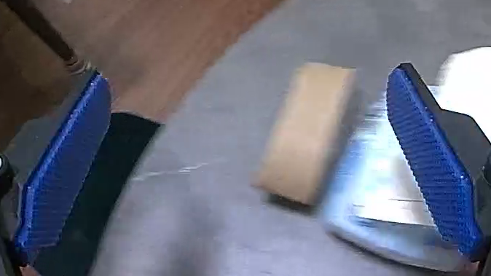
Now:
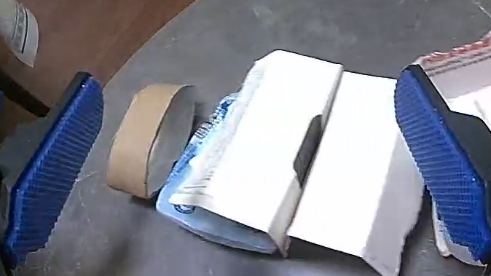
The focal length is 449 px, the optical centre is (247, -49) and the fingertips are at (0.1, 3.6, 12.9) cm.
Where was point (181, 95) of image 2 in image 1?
[348, 80]
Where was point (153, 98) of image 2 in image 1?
[322, 82]
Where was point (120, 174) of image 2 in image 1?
[280, 171]
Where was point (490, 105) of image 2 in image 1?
out of view
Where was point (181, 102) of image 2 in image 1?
[347, 89]
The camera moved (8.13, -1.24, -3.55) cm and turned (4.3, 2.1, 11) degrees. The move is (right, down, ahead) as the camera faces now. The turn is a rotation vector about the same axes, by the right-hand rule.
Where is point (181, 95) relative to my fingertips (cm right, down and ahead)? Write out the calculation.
Match in image 1: (348, 80)
Lens distortion: small
Without the rotation = (348, 80) rotated by (-4.3, -2.1, -11) degrees = (359, 95)
Parallax in x = 359 - 181 = 178 px
Pixels from centre = 359 - 247 = 112 px
Depth = (focal length * move right - pixels from centre * move ahead) / parallax = (449 * 8.13 - 112 * (-3.55)) / 178 = (3650.37 - (-397.6)) / 178 = 4047.97 / 178 = 22.7 cm
Right of the camera ≈ -3.5 cm
Down from the camera ≈ 7.6 cm
Offset = (right, down, depth) - fingertips = (-3.5, 7.6, 22.7) - (0.1, 3.6, 12.9) = (-3.6, 4.0, 9.8) cm
Is that point where the fingertips would close? no
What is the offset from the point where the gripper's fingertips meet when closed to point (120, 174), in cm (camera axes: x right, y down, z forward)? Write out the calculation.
Match in image 1: (280, 171)
Lens distortion: too large to triangulate
Estimated depth ≈ 18.1 cm
Right of the camera ≈ -5.8 cm
Down from the camera ≈ 10.2 cm
Offset = (right, down, depth) - fingertips = (-5.8, 10.2, 18.1) - (0.1, 3.6, 12.9) = (-5.9, 6.6, 5.2) cm
Is that point where the fingertips would close? no
